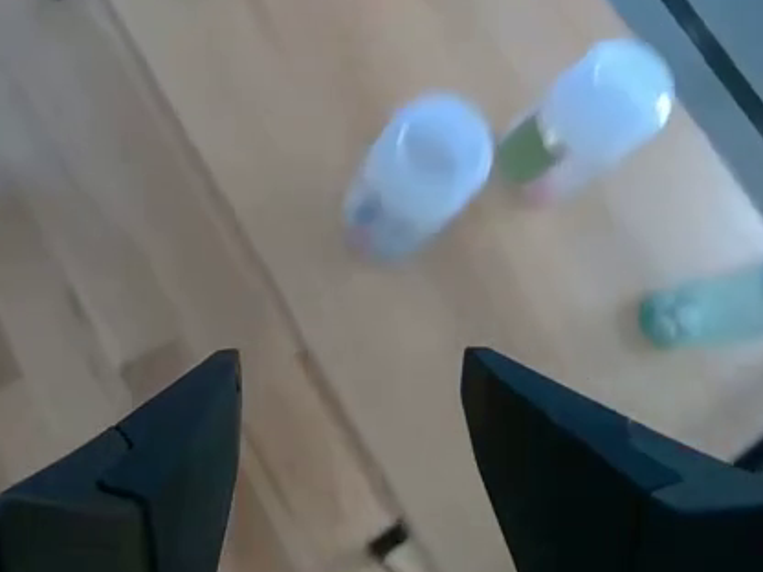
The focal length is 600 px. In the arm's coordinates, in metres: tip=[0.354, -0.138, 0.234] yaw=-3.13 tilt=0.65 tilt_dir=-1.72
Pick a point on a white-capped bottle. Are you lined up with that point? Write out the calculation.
White-capped bottle: at (422, 176)
Where the gripper would land if lowered straight down: (271, 419)
Offset right in the image ~ 0.027 m
Offset up in the image ~ 0.059 m
Image right, in the arm's axes = (cos(yaw), sin(yaw)) = (cos(-3.13), sin(-3.13)) = (-1.000, -0.012)
Image up, in the arm's axes = (-sin(yaw), cos(yaw)) = (0.012, -1.000)
Move = offset right * image right + offset up * image up = 0.027 * (-1.000, -0.012) + 0.059 * (0.012, -1.000) = (-0.026, -0.059) m
New position = tip + move = (0.354, -0.138) + (-0.026, -0.059) = (0.328, -0.197) m
Length of the move = sqrt((-0.026)**2 + (-0.059)**2) = 0.064 m
Lined up (within 0.02 m)? 0.064 >= 0.02, so no
